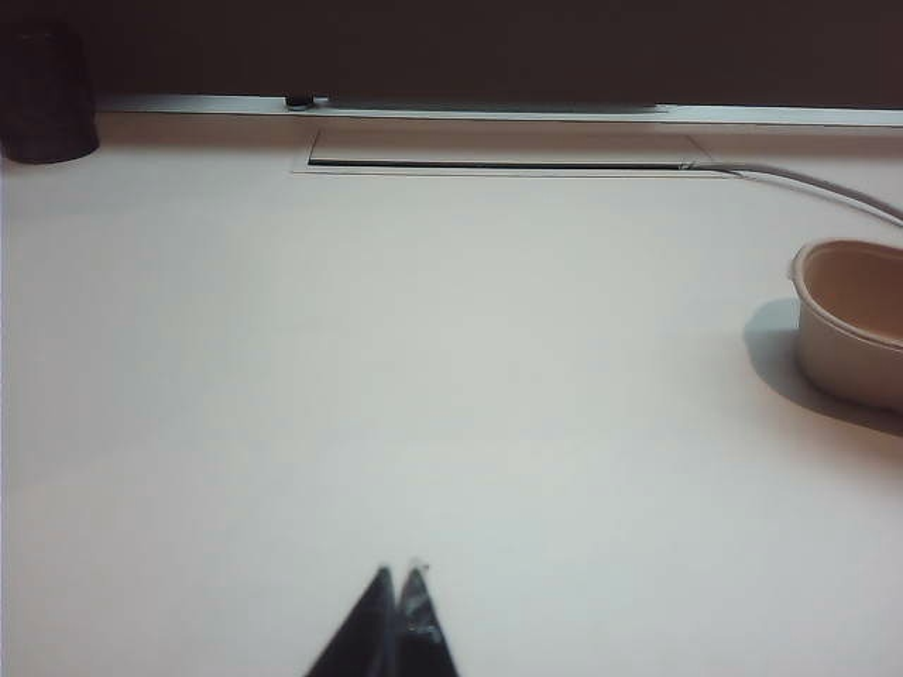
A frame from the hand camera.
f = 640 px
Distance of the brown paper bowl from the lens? Approximately 295 mm.
